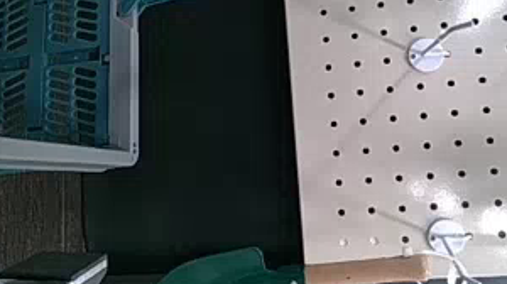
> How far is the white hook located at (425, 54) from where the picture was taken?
0.354 m
